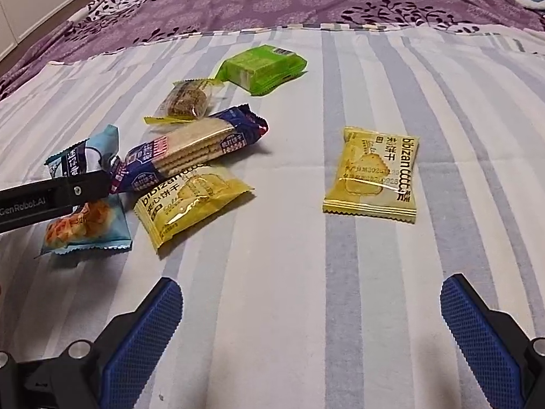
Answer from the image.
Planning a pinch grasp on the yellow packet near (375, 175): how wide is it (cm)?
4.9
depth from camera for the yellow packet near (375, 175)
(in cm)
20.4
